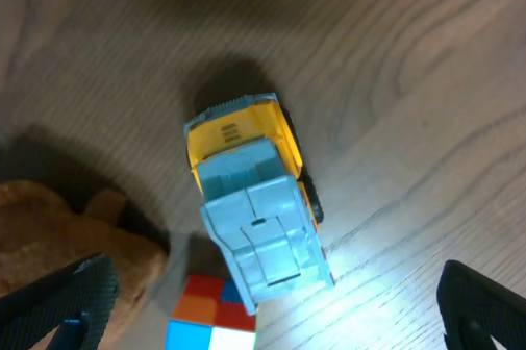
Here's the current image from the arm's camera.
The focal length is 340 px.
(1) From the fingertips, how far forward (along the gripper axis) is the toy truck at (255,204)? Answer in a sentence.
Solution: The axial distance from the jaws to the toy truck at (255,204) is 2.3 in.
